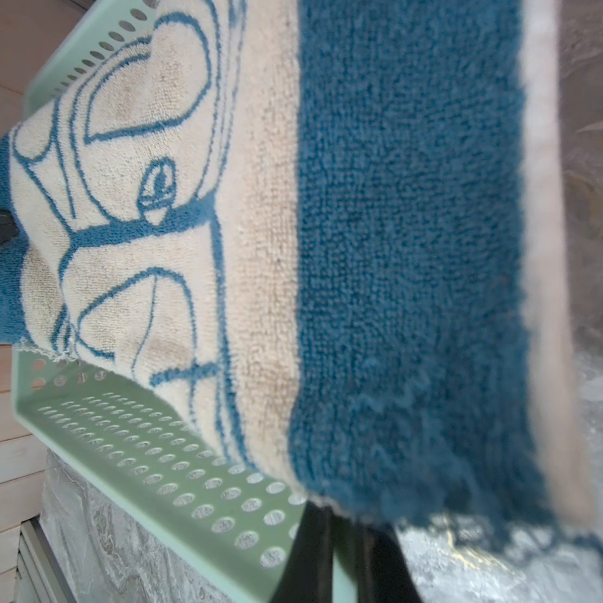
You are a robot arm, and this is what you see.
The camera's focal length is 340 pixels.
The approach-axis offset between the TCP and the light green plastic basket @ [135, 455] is 0.068 meters.
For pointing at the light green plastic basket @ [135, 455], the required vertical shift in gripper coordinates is down.
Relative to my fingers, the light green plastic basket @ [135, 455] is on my left.
